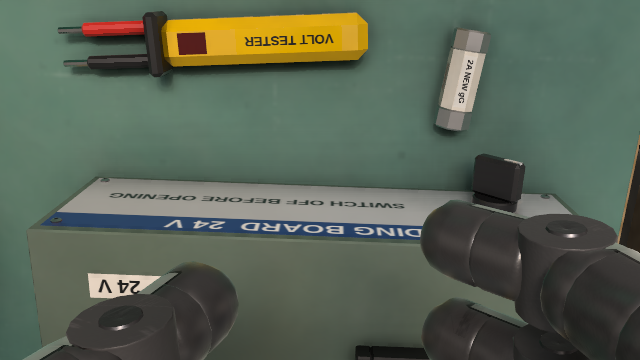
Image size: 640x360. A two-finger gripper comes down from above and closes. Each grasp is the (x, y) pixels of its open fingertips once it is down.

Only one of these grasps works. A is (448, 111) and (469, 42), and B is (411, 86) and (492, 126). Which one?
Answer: B

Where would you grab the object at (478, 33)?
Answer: [[423, 72], [493, 82]]

